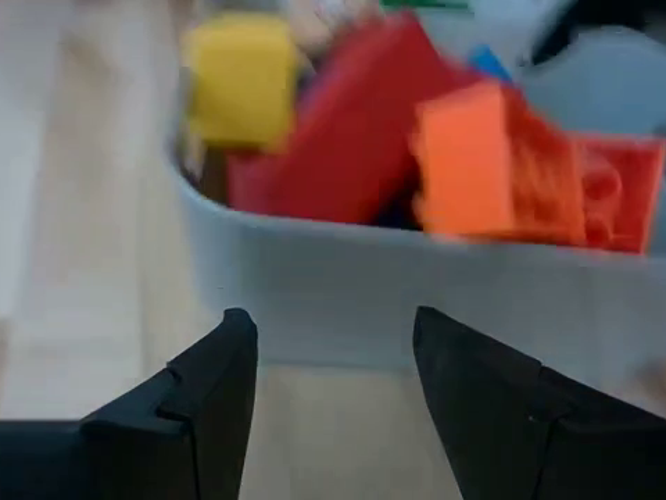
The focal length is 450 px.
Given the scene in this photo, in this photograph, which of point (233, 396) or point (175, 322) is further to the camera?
point (175, 322)

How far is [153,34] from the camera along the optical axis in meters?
0.291

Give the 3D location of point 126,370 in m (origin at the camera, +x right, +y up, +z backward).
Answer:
(-0.071, -0.041, -0.148)

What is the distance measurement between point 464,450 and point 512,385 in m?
0.022

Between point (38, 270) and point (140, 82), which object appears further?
point (140, 82)

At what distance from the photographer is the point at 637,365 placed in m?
0.194

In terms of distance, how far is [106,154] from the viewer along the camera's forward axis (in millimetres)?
210

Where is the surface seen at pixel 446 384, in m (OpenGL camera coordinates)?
(0.022, -0.026, -0.090)

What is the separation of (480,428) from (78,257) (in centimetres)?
16.0

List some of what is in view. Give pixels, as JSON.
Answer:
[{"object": "fuller white tray", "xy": [403, 300]}]

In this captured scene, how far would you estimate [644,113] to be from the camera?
214 mm

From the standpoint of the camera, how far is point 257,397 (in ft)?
0.505

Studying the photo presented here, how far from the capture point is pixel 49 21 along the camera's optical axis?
0.894 feet

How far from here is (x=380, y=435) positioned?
15.7 centimetres

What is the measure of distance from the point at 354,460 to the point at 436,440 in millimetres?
32

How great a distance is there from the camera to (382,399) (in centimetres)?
16.6

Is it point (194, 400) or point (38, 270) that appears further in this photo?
point (38, 270)

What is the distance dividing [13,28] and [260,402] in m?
0.277
